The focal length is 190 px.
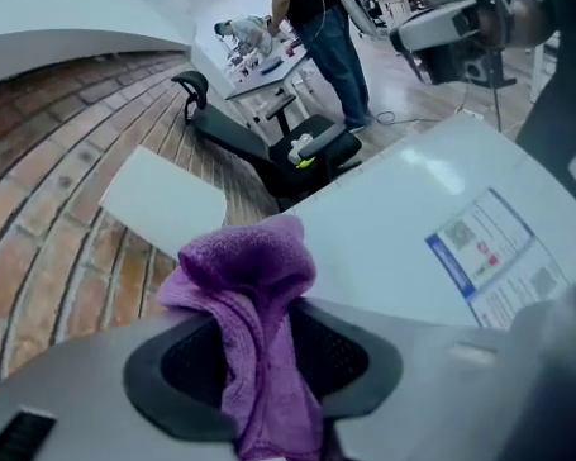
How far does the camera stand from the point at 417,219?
126 millimetres

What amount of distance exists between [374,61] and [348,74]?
4.993 ft

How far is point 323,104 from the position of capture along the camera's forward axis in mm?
1985

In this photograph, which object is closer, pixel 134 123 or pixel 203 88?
pixel 134 123

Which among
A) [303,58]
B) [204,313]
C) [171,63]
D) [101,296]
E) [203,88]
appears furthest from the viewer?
[303,58]

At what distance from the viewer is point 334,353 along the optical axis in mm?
79

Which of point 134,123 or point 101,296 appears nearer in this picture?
point 101,296

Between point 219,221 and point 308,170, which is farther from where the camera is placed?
point 308,170

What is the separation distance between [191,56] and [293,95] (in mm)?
1670

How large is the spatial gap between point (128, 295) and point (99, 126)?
1.327 ft

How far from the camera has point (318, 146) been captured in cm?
80.9

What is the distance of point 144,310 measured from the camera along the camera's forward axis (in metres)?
0.255

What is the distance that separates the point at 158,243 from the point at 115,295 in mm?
108

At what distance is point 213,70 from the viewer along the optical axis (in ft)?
5.676

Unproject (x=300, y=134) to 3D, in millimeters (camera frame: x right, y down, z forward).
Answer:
(95, -603, 1131)

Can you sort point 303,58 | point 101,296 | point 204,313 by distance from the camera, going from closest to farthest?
1. point 204,313
2. point 101,296
3. point 303,58

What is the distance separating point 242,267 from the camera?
97 mm

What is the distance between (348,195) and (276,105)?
1253 millimetres

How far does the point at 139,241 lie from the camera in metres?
0.302

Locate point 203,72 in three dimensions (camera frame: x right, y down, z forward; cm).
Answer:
(-97.7, -191.6, 170.5)

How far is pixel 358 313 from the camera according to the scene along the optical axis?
89mm

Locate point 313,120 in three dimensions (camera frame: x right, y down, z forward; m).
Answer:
(0.187, -0.715, 1.149)

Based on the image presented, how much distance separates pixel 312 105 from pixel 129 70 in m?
2.077
